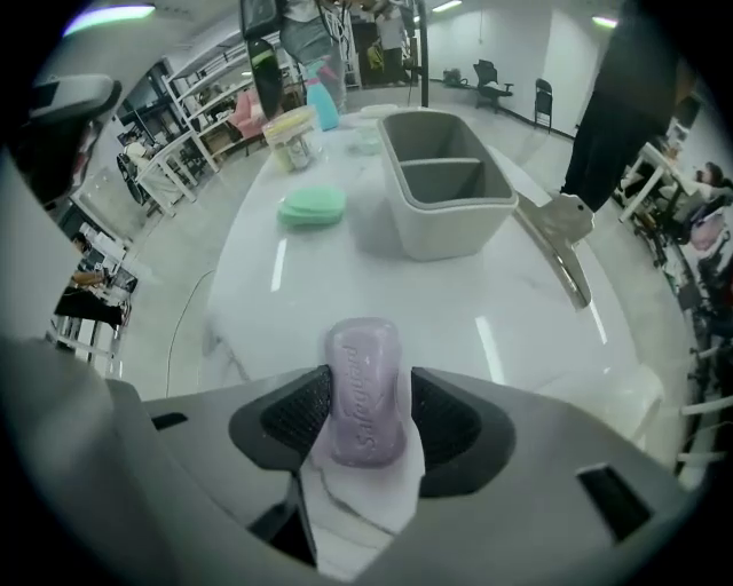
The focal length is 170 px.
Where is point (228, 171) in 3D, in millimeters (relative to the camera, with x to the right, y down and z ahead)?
(-1878, -1543, 1656)

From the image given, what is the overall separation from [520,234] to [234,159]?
133.99 inches

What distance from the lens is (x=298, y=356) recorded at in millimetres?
129

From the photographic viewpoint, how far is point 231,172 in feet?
5.23

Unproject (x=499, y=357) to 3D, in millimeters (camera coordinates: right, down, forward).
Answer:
(98, 54, 108)

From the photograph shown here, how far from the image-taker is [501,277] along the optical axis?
0.442 feet

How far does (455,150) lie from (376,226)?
0.396ft

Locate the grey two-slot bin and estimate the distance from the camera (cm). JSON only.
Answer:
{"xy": [441, 195], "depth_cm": 14.8}

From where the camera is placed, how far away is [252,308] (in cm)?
15.3

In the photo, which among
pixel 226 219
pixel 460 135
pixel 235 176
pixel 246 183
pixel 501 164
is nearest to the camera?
pixel 460 135

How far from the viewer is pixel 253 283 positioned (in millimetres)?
167

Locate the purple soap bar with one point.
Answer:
(364, 372)

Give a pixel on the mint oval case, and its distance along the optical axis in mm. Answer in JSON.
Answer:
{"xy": [313, 205], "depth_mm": 169}

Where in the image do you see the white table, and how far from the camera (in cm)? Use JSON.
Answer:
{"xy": [504, 321], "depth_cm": 11.9}

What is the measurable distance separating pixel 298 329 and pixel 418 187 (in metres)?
0.16

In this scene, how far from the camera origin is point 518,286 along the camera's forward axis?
0.421 feet

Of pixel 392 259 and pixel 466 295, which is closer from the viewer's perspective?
pixel 466 295

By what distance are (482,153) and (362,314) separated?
176mm

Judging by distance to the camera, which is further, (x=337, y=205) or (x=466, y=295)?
(x=337, y=205)

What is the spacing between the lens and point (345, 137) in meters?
0.32

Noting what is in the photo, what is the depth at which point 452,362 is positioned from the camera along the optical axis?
113 millimetres
